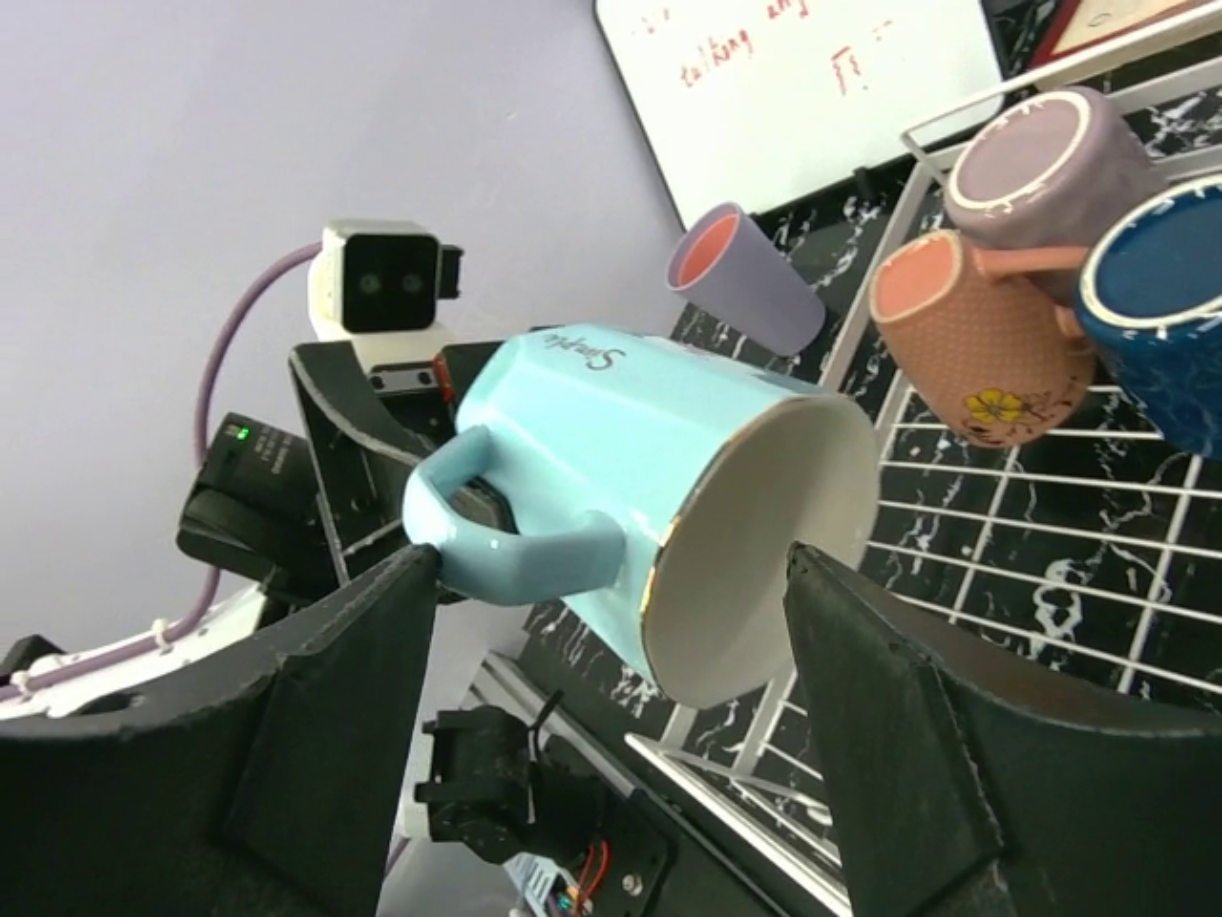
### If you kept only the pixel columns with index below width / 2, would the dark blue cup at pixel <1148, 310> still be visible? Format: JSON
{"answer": "no"}

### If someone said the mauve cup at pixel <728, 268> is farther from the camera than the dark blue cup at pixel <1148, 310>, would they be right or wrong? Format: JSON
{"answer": "right"}

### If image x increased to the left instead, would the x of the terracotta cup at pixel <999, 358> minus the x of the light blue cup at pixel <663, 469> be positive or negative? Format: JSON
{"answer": "negative"}

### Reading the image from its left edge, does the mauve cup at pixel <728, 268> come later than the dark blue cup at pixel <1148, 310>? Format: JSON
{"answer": "no"}

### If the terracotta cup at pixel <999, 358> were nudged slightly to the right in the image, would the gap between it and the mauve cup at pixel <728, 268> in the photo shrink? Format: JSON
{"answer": "no"}

